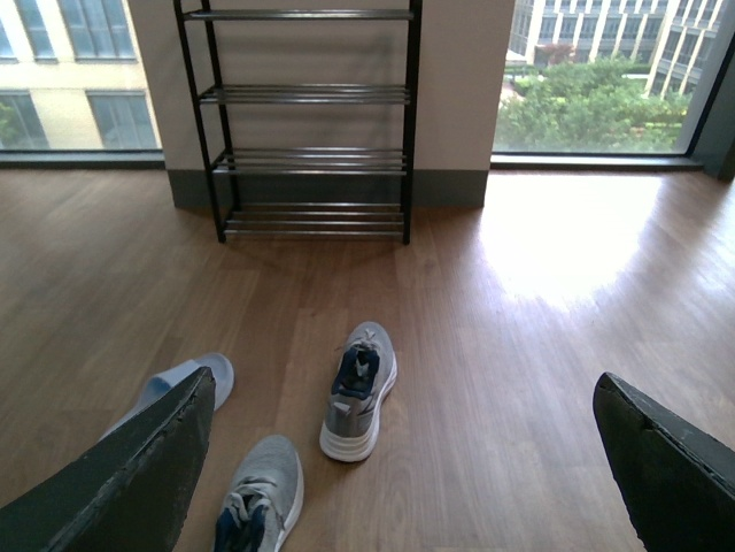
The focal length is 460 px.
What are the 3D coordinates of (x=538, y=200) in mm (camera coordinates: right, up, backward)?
(537, 254, -1439)

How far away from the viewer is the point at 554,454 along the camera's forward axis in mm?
667

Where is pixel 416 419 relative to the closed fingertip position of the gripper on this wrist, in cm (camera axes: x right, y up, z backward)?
(6.9, -19.4, -61.8)

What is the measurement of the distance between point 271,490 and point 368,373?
194 millimetres

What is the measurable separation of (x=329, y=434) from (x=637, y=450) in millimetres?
574

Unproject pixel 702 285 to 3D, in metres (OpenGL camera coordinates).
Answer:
(0.764, -0.010, -1.035)

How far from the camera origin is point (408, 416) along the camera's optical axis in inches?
28.37

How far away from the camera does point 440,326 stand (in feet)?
2.977

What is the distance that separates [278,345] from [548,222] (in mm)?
872

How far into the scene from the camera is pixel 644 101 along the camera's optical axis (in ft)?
5.296

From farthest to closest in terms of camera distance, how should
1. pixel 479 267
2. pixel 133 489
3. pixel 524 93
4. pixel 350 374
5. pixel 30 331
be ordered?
pixel 524 93 > pixel 479 267 > pixel 30 331 > pixel 350 374 > pixel 133 489

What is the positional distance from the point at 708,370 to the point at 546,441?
1.200 feet

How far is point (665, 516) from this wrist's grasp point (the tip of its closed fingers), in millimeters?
52

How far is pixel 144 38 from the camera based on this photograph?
1092 mm

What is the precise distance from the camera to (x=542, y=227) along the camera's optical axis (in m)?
1.282

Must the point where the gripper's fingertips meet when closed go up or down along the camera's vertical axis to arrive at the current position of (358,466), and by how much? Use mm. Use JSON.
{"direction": "down", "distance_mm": 242}

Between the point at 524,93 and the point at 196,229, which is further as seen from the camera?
the point at 524,93

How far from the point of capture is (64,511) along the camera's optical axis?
0.061 meters

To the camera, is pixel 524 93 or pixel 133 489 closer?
pixel 133 489

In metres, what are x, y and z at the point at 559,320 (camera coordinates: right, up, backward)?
(0.391, -0.079, -0.927)

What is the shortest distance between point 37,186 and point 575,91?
1877 mm

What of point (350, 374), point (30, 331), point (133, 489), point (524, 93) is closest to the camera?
point (133, 489)

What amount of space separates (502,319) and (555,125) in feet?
3.503

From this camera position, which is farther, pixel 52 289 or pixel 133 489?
pixel 52 289

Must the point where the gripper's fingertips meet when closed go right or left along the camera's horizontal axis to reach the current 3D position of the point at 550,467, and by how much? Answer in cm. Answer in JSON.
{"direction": "right", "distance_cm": 25.4}

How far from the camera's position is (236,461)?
65.5cm

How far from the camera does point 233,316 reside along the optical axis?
0.929m
